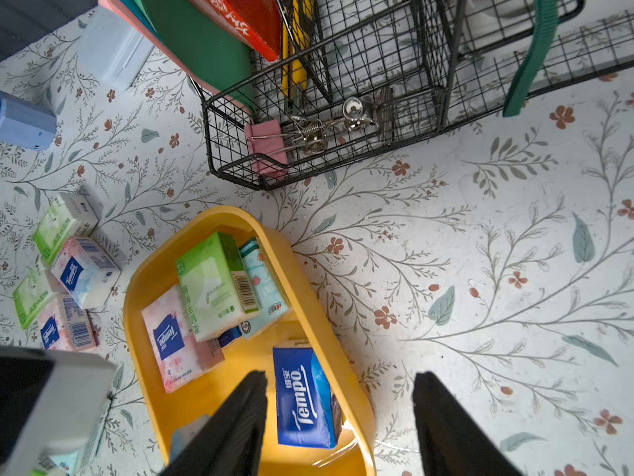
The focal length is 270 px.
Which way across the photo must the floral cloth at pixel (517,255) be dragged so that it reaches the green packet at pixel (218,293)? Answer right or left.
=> Left.
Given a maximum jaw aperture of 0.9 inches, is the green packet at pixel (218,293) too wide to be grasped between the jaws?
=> Yes.
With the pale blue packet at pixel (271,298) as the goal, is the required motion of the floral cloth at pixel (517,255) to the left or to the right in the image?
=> Left.
